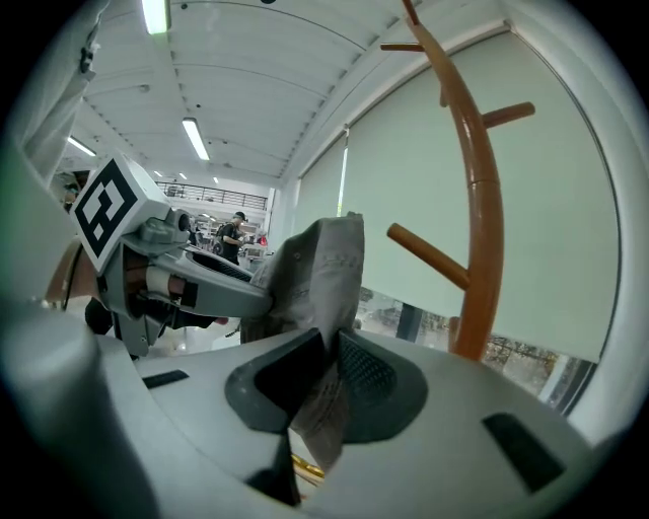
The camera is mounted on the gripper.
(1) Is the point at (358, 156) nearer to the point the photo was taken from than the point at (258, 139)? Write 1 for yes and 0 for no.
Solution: 1
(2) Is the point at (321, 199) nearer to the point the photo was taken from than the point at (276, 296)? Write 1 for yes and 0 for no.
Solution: 0
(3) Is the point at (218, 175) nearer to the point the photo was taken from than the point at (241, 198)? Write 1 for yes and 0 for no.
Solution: 1
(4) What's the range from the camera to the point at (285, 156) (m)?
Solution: It's about 2.69 m away.
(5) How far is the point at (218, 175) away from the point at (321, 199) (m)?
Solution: Just about 2.84 m.
